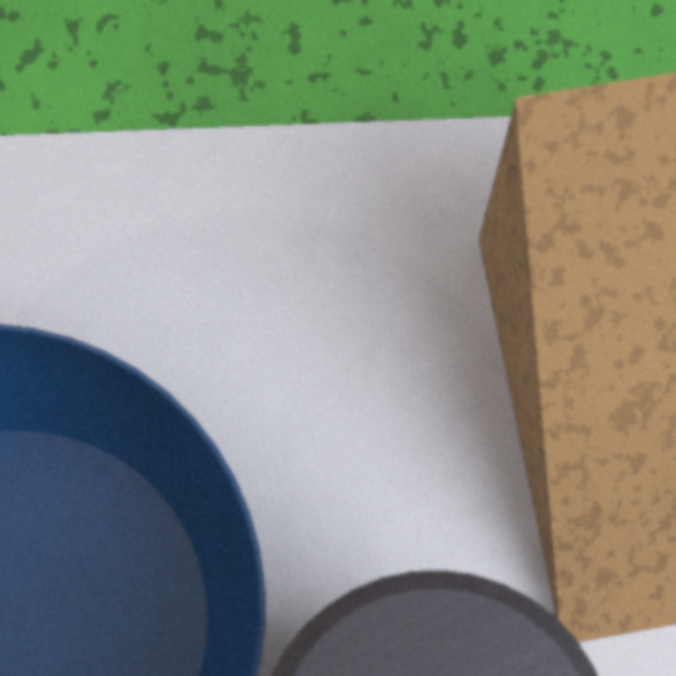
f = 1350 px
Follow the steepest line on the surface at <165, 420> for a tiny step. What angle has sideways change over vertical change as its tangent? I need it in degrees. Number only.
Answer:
18
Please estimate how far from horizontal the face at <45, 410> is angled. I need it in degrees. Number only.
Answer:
60
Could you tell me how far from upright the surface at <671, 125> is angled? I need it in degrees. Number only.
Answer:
53
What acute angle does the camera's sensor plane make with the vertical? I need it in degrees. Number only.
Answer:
74
